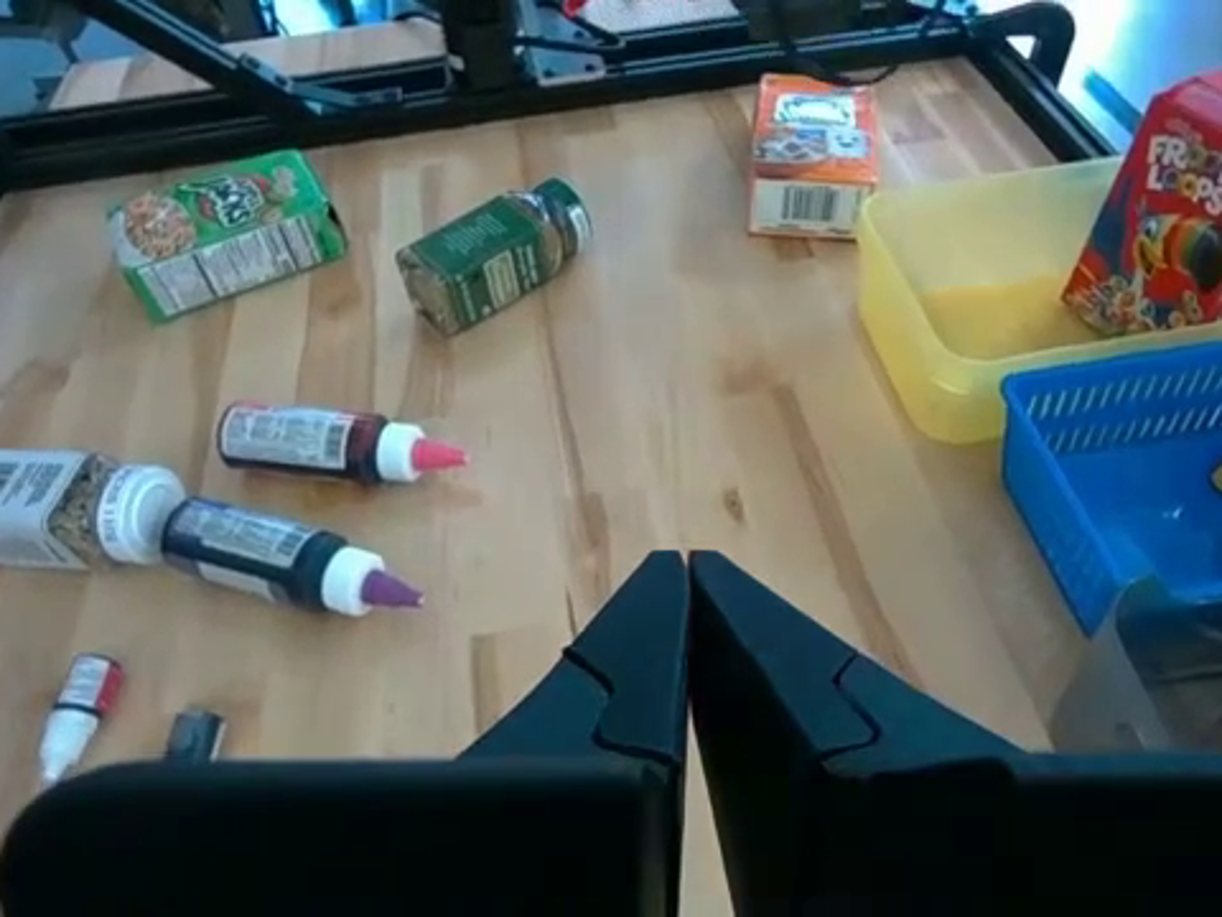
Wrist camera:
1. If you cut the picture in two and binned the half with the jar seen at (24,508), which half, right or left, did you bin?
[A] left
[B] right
[A]
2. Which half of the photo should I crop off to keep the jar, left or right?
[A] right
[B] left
[A]
